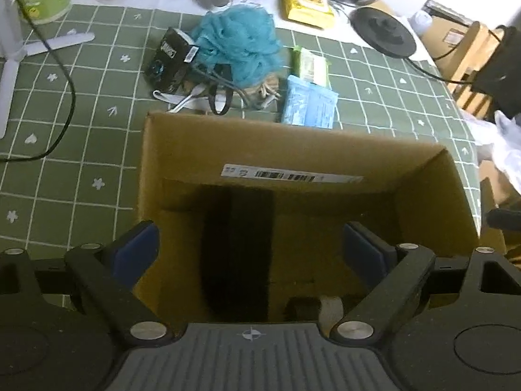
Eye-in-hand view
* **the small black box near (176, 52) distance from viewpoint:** 41 centimetres.
